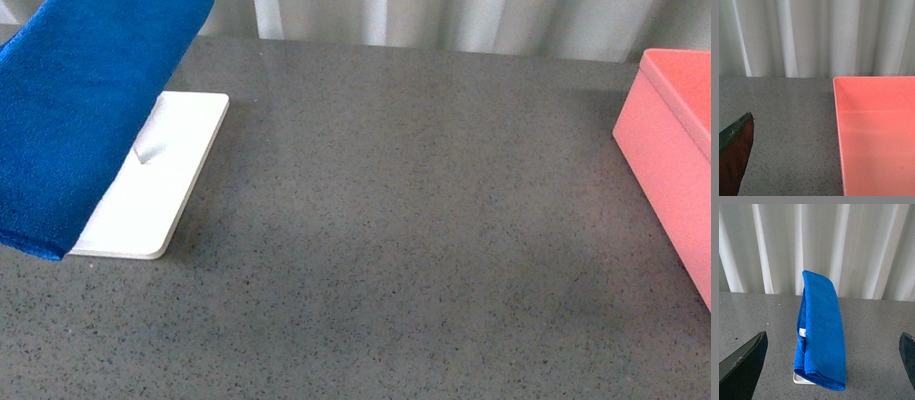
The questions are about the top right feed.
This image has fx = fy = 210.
how far from the empty bin near (887, 128) are the gripper tips right now
[A] 93.0 centimetres
[B] 43.6 centimetres
[B] 43.6 centimetres
